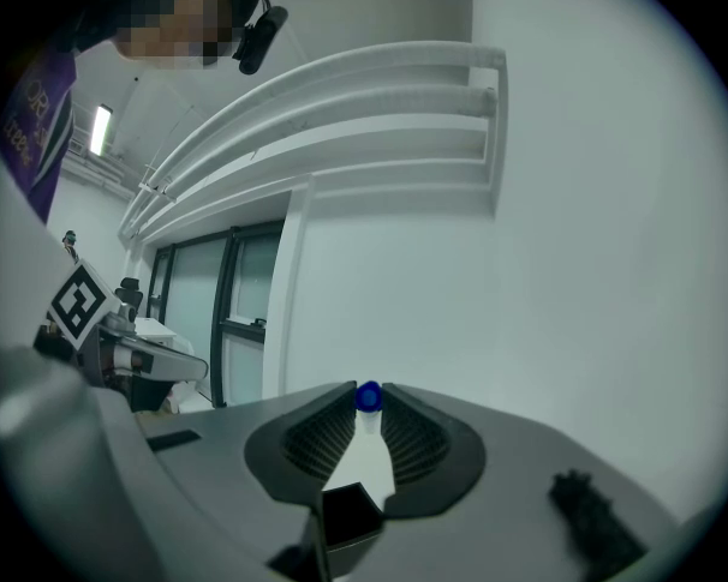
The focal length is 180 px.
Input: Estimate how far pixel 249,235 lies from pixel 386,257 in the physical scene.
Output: 126.1 centimetres
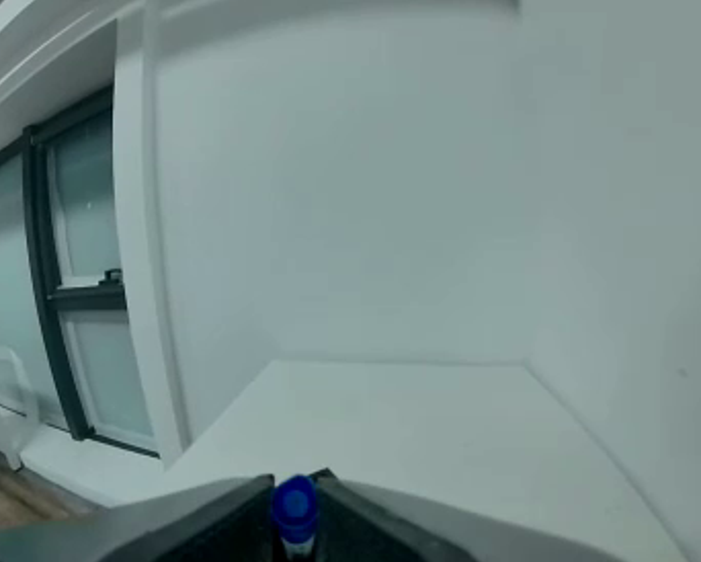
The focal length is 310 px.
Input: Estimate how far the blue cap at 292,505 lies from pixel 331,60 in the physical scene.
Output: 78.8 centimetres
